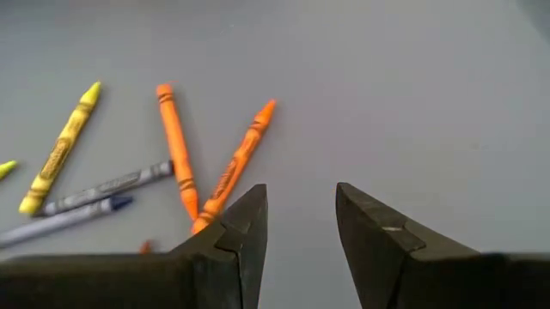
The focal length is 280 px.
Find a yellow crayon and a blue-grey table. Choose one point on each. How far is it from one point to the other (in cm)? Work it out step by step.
Yellow crayon: at (60, 148), depth ≈ 17.8 cm
Blue-grey table: at (412, 95), depth ≈ 17.8 cm
Offset in the image plane ≈ 22.8 cm
Depth offset = 17.8 − 17.8 = 0.0 cm
Straight-line distance = √(offset in the image plane² + depth offset²) = √(22.8² + 0.0²) = 22.8 cm
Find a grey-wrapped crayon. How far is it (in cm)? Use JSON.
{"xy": [107, 184], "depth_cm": 17.2}
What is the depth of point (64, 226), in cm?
16.7
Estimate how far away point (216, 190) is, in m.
0.163
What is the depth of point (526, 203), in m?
0.154
